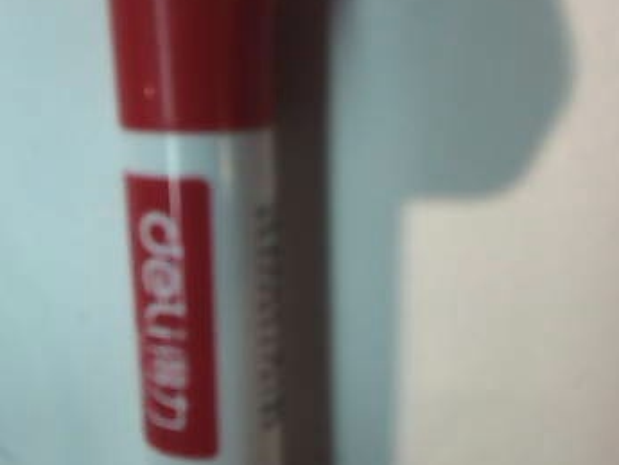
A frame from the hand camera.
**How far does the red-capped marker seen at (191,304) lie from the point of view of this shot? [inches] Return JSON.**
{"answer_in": 2.8}

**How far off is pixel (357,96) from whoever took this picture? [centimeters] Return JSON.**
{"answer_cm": 8.3}

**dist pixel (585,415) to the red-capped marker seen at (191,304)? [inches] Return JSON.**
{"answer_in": 1.8}

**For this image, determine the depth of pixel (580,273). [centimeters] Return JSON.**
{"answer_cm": 8.4}

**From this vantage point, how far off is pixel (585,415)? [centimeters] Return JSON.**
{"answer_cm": 8.7}

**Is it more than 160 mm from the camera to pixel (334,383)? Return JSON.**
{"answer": false}

